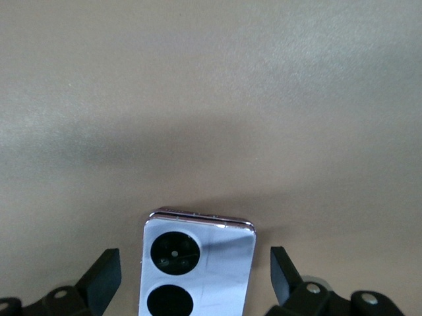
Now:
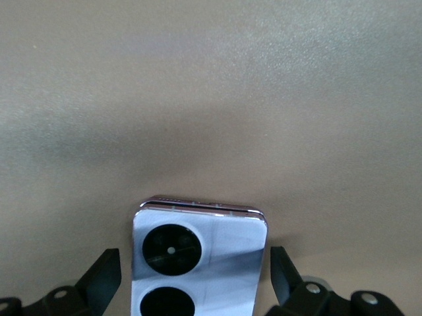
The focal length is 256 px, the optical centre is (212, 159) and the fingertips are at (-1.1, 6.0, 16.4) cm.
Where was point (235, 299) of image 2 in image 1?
[228, 297]
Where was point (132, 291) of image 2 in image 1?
[141, 288]
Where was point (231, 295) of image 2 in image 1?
[225, 294]
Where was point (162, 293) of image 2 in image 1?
[166, 290]
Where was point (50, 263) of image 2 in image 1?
[72, 261]
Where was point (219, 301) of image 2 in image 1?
[214, 299]
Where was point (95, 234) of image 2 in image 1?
[111, 238]
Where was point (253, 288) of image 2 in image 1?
[244, 286]
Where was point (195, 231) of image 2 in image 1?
[195, 238]
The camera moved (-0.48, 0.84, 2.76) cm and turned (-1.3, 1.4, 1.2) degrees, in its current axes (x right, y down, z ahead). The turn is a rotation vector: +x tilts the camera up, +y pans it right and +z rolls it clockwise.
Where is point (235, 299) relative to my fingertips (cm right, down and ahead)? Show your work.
Same point in image 1: (228, 297)
Lens distortion: small
Corrected for the turn = (228, 297) rotated by (1.3, -1.4, -1.2) degrees = (224, 289)
Disparity in x = 224 − 235 = -11 px
Pixels from centre = 224 − 212 = 12 px
Depth = (focal length × move right − pixels from centre × move ahead) / disparity = (256 × (-0.48) − 12 × 2.76) / (-11) = (-122.88 − 33.12) / (-11) = -156 / (-11) = 14.2 cm
Right of the camera = (x − centre x) × depth / focal length = (235 − 212) × 14.2 / 256 = 1.3 cm
Down from the camera = (y − centre y) × depth / focal length = (299 − 159) × 14.2 / 256 = 7.8 cm
From the fingertips = (right, down, depth) − fingertips = (1.3, 7.8, 14.2) − (-1.1, 6.0, 16.4) = (2.4, 1.8, -2.2) cm
Would closing now pinch that exact spot? maybe
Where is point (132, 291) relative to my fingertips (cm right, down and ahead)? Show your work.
Same point in image 1: (141, 288)
Lens distortion: small
Corrected for the turn = (141, 288) rotated by (1.3, -1.4, -1.2) degrees = (138, 283)
Disparity in y = 283 − 291 = -8 px, too small to triangulate
Depth ≈ 14.4 cm
Right of the camera ≈ -4.5 cm
Down from the camera ≈ 7.6 cm
From the fingertips = (right, down, depth) − fingertips = (-4.5, 7.6, 14.4) − (-1.1, 6.0, 16.4) = (-3.4, 1.6, -2.0) cm
Would closing now pinch that exact spot? maybe
